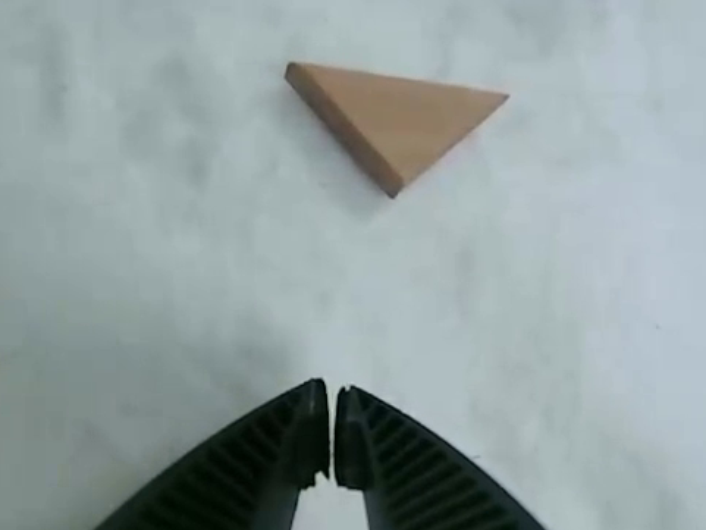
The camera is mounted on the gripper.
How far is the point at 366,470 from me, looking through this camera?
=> 4.2 inches.
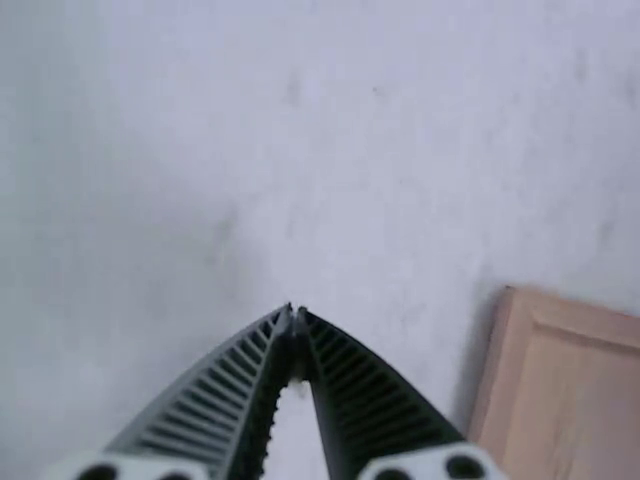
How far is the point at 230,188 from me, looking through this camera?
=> 5.7 inches.
